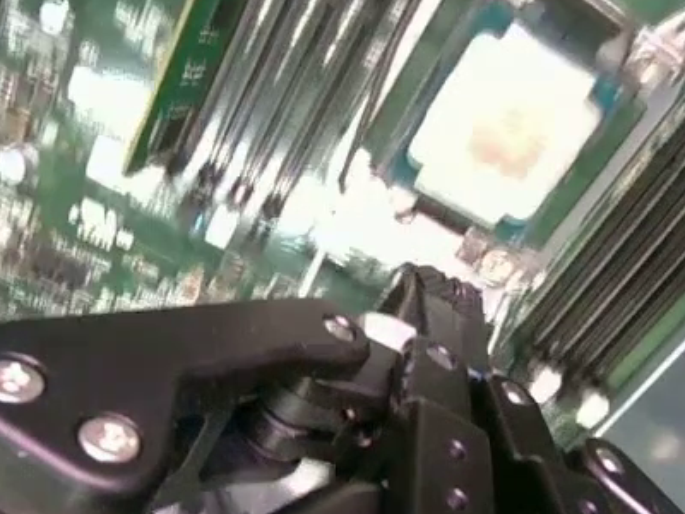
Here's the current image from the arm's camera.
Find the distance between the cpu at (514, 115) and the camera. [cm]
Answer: Around 18.7 centimetres
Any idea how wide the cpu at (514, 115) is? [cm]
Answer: Around 4.2 centimetres
